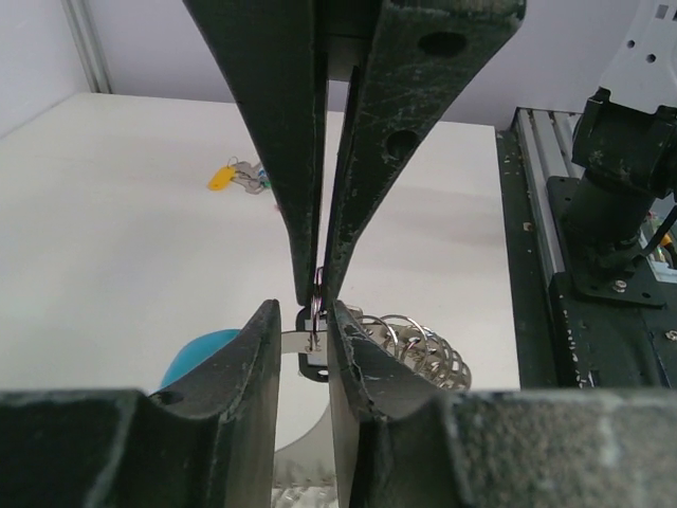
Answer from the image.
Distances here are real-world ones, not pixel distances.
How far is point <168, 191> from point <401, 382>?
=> Somewhere around 51.1 cm.
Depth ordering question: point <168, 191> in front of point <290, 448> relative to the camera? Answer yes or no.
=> no
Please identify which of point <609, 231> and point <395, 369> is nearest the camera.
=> Point <395, 369> sits closer.
